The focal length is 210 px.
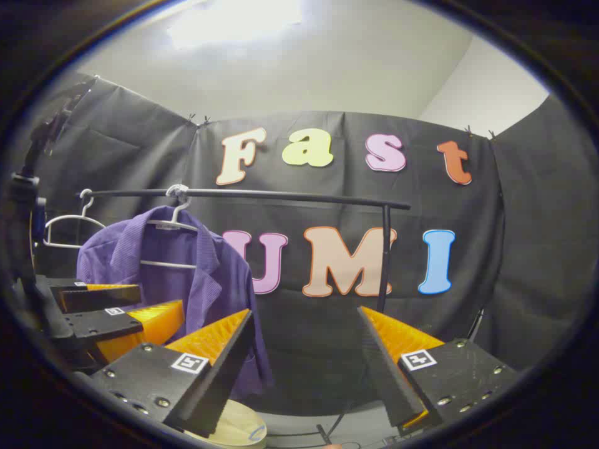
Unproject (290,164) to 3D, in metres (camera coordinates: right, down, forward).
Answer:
(-0.042, -0.312, 0.864)

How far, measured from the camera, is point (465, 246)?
23.77 inches

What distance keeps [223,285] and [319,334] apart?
52.0 cm

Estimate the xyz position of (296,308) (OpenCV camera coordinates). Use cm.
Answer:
(-1.5, 39.4, 74.4)

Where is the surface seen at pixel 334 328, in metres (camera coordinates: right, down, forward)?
(0.140, 0.479, 0.693)

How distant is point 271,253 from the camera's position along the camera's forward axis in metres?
0.799

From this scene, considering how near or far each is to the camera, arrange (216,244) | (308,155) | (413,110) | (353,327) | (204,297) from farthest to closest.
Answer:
(413,110)
(308,155)
(353,327)
(216,244)
(204,297)

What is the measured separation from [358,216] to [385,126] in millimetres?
568

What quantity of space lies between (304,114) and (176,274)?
1.037 metres

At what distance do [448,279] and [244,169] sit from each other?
3.504ft

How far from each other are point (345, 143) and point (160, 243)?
0.854m

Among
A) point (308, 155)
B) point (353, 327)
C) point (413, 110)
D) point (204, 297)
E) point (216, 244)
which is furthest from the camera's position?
point (413, 110)

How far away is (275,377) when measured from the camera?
2.192 ft

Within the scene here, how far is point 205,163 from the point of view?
3.182 feet

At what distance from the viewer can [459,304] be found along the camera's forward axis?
1.852 feet

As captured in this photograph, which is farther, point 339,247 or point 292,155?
point 292,155

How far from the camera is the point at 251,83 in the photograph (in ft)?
3.418

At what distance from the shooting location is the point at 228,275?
44.3 cm

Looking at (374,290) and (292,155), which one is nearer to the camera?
(374,290)

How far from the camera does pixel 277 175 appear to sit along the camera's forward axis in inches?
33.94

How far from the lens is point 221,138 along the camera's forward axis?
1.002 meters

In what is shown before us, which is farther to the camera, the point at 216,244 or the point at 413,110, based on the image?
the point at 413,110

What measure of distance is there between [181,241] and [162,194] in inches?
5.26
